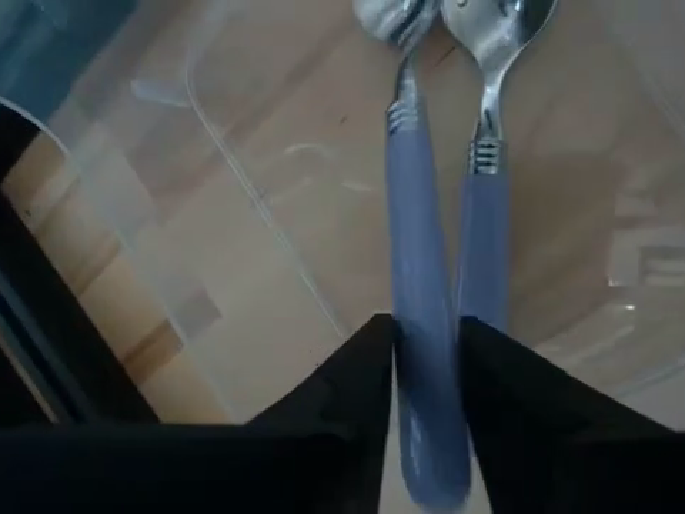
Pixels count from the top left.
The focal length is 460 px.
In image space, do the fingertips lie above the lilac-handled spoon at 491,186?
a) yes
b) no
b
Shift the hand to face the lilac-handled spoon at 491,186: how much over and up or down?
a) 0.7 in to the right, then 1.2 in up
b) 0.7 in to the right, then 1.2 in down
a
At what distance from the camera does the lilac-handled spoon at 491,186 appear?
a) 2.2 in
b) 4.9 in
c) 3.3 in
b
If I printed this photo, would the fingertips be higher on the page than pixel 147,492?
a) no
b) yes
b
